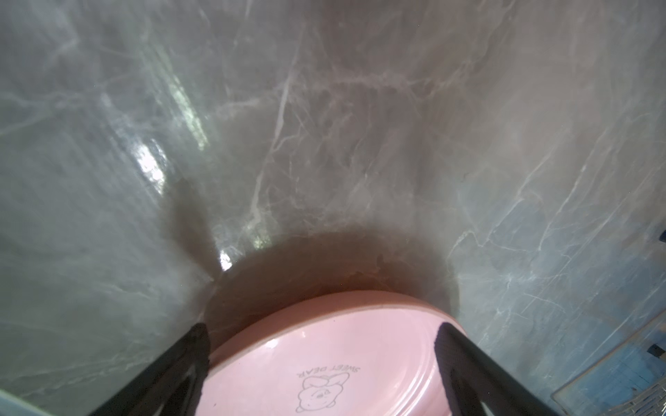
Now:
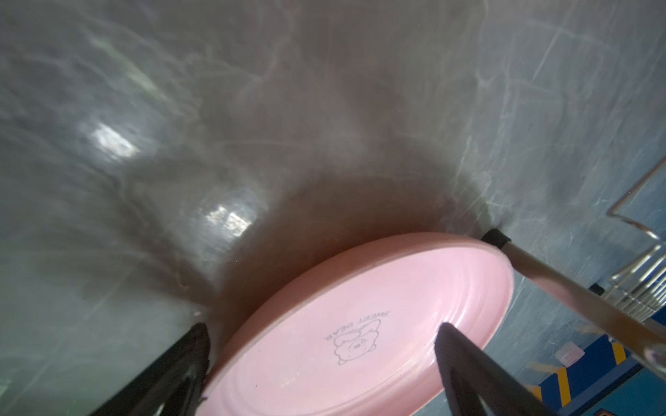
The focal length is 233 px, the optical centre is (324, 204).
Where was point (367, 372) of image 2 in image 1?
out of view
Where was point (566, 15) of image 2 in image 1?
[539, 292]
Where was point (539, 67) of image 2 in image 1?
[524, 309]
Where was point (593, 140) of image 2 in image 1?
[546, 343]
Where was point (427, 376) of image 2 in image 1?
out of view
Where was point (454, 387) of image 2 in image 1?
on the gripper
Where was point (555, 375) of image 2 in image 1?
out of view
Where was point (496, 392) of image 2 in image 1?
on the gripper
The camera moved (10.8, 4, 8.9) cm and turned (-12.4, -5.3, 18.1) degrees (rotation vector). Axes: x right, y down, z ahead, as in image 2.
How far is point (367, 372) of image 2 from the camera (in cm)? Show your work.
Match in image 1: out of view, so can't triangulate
Depth: about 17.6 cm
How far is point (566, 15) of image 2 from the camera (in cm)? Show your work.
Match in image 1: (539, 292)
Lens distortion: small, but non-square pixels can throw off triangulation
Depth: about 9.8 cm
